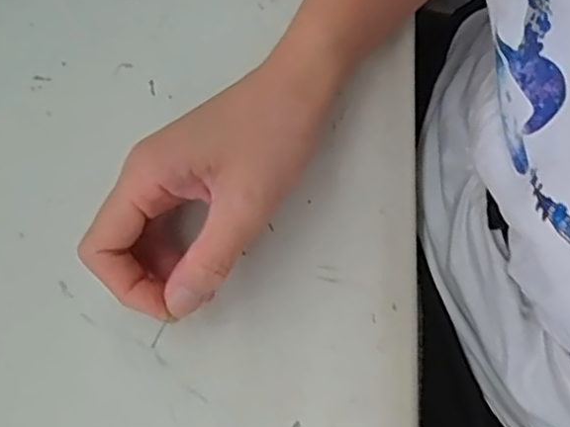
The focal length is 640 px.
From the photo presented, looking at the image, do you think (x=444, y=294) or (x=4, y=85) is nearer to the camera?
(x=4, y=85)

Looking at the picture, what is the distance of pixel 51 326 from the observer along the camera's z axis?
13.29 inches

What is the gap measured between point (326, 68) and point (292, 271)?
0.11 metres

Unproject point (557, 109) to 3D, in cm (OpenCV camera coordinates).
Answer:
(10.3, -4.0, 23.2)

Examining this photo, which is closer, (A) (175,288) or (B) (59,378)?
(A) (175,288)

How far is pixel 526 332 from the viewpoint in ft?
1.22

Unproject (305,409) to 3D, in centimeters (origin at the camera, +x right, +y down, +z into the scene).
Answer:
(1.1, 9.4, 32.2)

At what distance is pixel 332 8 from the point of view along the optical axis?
300 millimetres

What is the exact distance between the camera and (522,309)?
371 millimetres

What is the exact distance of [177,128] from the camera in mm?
294

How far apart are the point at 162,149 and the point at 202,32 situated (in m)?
0.12

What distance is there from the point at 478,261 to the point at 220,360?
16.7 centimetres

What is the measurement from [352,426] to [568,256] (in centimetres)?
14.7

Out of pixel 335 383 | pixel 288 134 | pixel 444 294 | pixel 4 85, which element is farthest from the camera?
pixel 444 294

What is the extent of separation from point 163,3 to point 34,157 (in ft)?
0.37

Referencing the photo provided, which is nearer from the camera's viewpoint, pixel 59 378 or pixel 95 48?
pixel 59 378

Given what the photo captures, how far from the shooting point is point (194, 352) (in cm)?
33.0

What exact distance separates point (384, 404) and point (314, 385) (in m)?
0.04

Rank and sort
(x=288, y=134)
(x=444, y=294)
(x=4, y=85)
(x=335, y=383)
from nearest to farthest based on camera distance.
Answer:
1. (x=288, y=134)
2. (x=335, y=383)
3. (x=4, y=85)
4. (x=444, y=294)

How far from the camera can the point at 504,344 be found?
1.252 feet

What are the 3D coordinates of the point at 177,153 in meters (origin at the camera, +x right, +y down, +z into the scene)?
(-0.046, -0.027, 0.280)

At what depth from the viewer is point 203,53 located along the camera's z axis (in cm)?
36.4

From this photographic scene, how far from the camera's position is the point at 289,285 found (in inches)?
13.21
